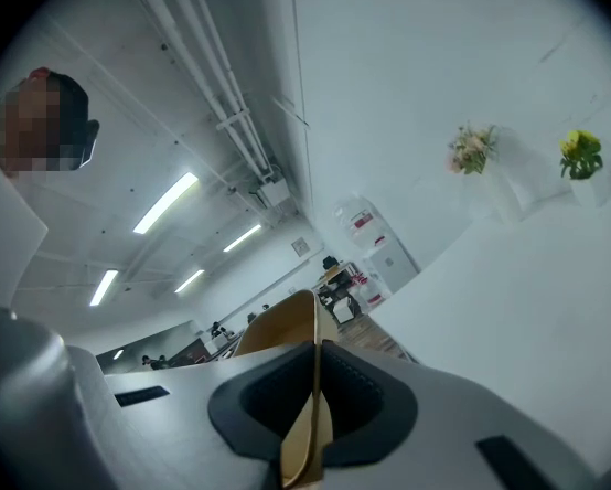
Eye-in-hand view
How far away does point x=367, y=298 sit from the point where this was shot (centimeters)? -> 206.1
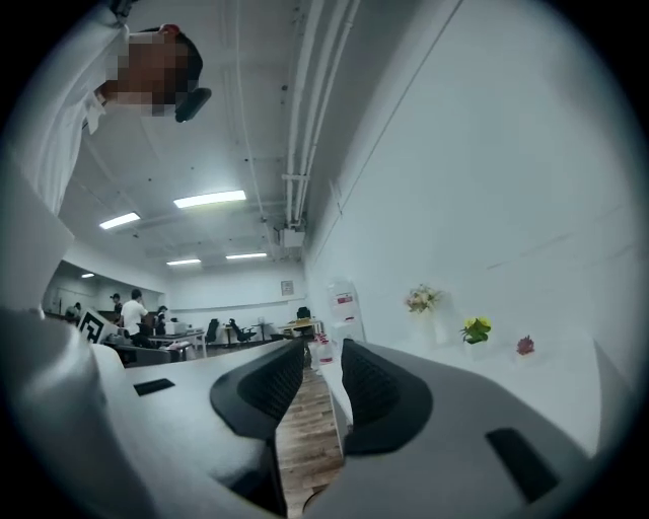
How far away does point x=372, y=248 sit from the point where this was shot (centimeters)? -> 123.8
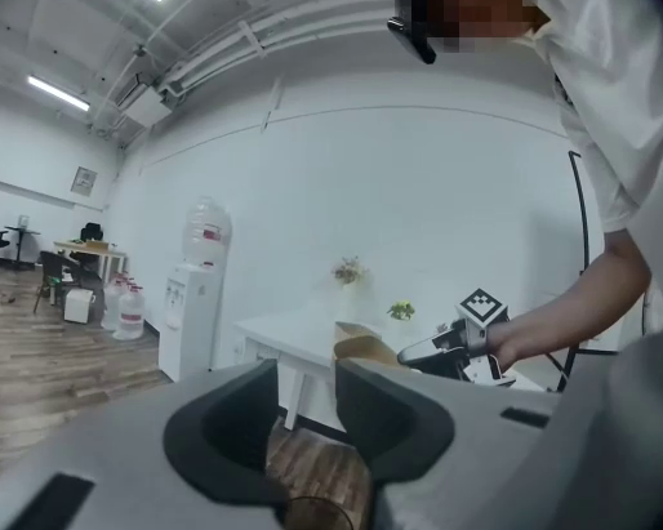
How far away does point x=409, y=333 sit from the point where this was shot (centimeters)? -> 93.4
